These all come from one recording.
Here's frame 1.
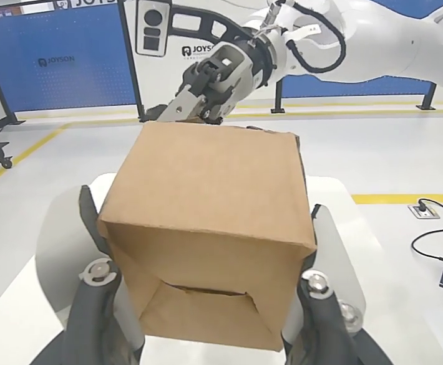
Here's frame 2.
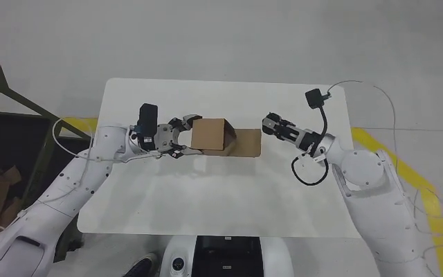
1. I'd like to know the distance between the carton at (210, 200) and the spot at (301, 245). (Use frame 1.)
~3.6cm
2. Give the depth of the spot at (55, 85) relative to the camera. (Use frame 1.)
Somewhere near 308.9cm.
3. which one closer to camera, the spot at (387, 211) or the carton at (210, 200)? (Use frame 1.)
The carton at (210, 200) is the nearer one.
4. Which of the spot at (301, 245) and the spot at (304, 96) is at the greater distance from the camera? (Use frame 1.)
Probably the spot at (304, 96).
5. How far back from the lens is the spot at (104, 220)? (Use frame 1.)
About 9.9cm from the camera.
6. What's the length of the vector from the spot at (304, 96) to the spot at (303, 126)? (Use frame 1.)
~47.5cm
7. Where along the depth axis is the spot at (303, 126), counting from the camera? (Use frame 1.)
Maybe 278.7cm.
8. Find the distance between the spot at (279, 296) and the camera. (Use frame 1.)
Its depth is about 11.3cm.
